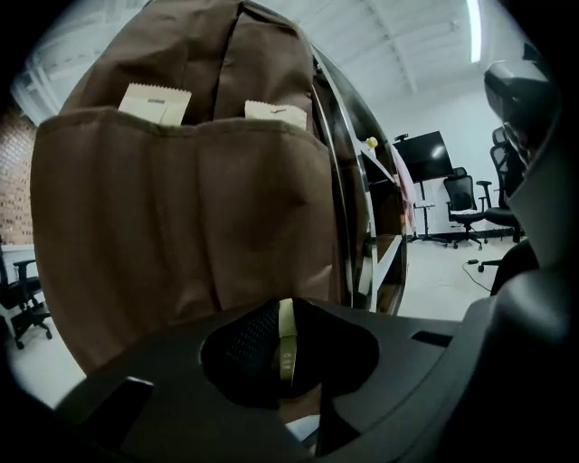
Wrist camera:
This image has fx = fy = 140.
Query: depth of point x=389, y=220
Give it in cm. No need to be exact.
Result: 71 cm
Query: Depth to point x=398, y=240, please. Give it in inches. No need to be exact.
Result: 24 in
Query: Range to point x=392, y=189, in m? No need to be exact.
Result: 0.67 m
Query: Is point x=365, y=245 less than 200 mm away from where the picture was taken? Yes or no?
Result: yes
